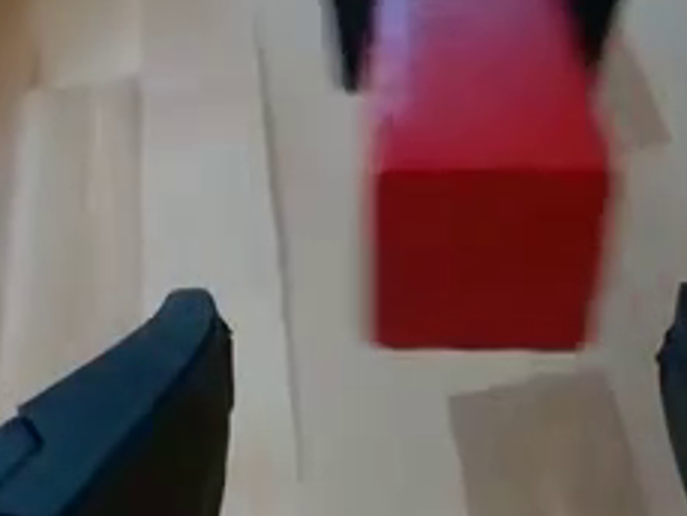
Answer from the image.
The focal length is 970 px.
- What's the distance from my viewpoint to the spot at (538, 148)?
- 11cm
- Tell me the distance from the viewpoint to the spot at (283, 415).
- 28cm
- From where this photo was taken, how far away is the spot at (319, 316)?
- 30cm
- What is the depth value of the spot at (22, 214)?
- 33cm
- At what distance from the camera does the spot at (37, 142) appear?
- 35cm
- Report the point-to-point distance between the spot at (433, 376) and the spot at (259, 169).
- 10cm
- How far does the camera sit from the spot at (433, 376)?
- 28cm
- Find the distance between the spot at (259, 169) and the camera.
- 33cm
